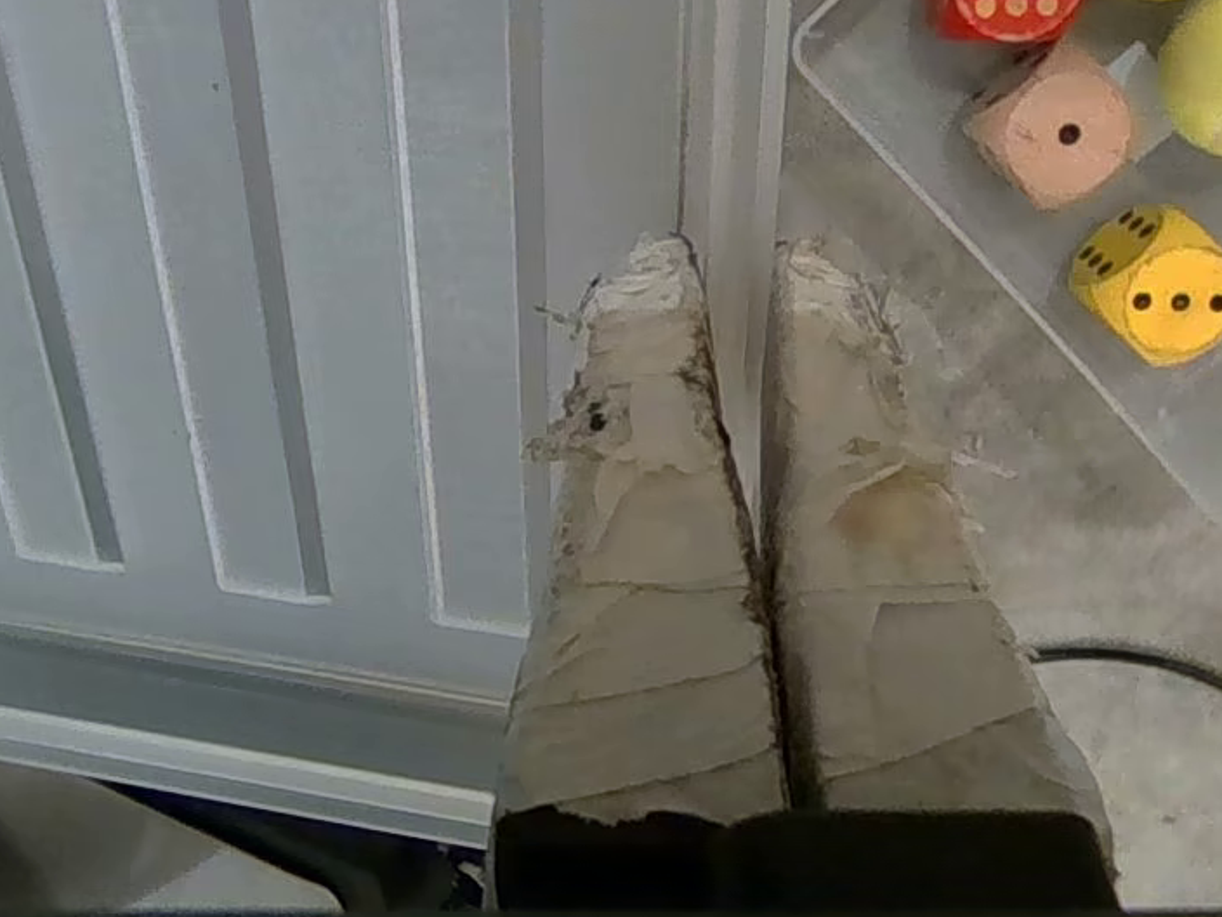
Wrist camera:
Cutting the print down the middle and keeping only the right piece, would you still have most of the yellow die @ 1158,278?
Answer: Yes.
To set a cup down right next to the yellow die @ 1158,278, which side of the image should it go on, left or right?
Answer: Right.
